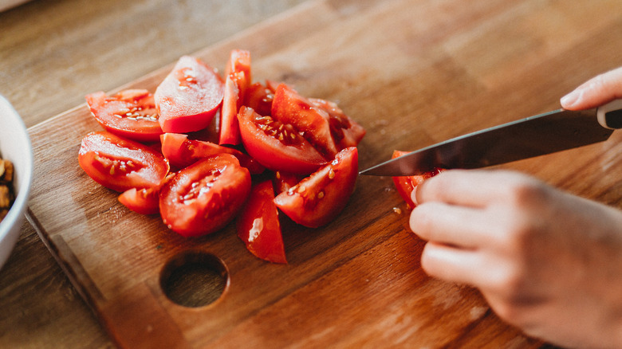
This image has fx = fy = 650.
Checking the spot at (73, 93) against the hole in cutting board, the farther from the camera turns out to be the spot at (73, 93).
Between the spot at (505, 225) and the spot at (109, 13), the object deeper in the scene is the spot at (109, 13).
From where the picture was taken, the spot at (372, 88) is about 0.36 m away.
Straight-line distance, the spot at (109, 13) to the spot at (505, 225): 0.27 m.
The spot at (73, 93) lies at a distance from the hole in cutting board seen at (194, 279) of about 0.13 m.
